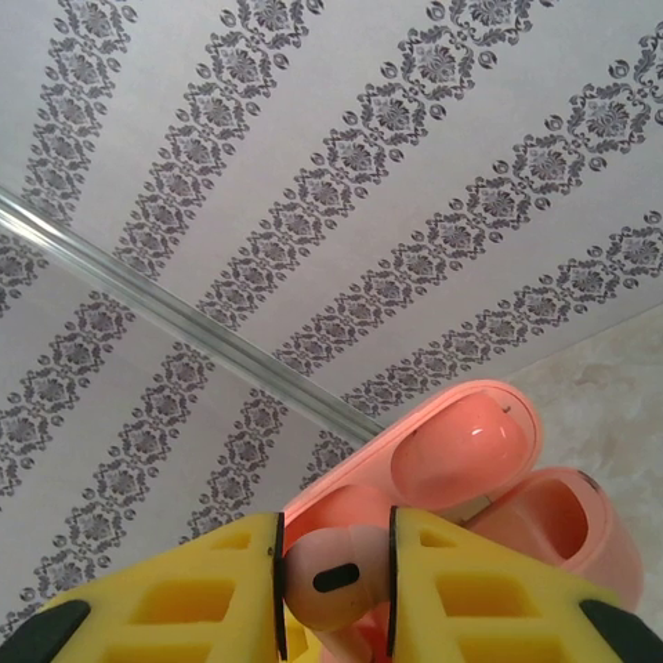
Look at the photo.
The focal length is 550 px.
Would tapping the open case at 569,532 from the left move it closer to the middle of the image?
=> No.
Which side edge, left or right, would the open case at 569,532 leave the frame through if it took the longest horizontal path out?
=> Left.
